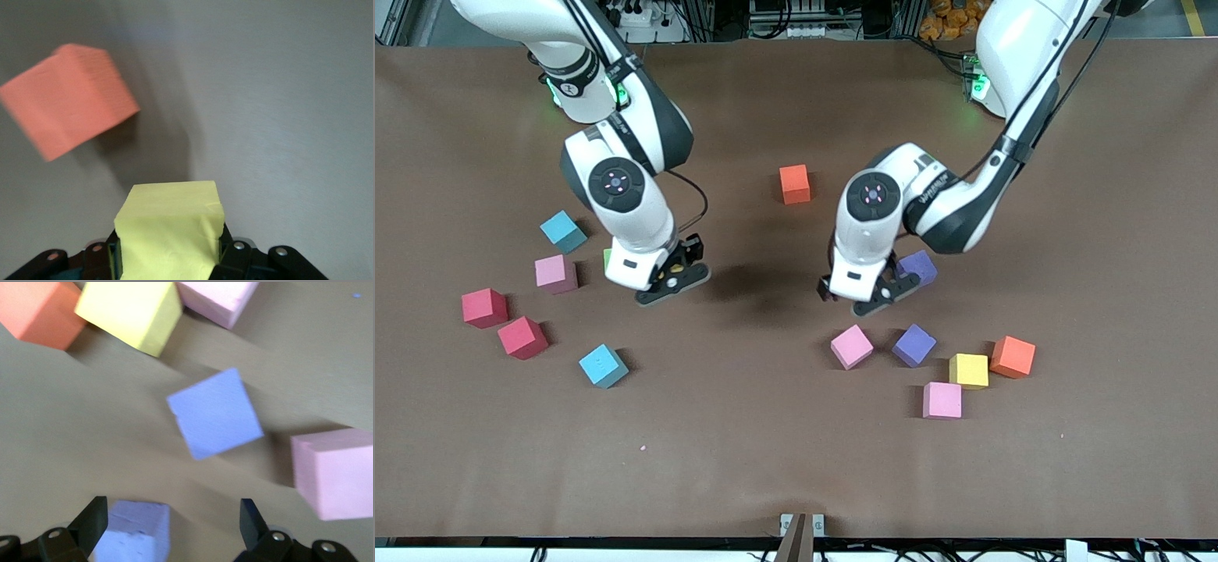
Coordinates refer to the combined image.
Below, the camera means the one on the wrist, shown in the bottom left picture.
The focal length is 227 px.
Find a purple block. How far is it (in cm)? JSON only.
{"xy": [341, 477], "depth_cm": 17.6}
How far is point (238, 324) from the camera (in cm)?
22.4
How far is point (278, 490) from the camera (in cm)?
24.5
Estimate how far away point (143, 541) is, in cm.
21.1
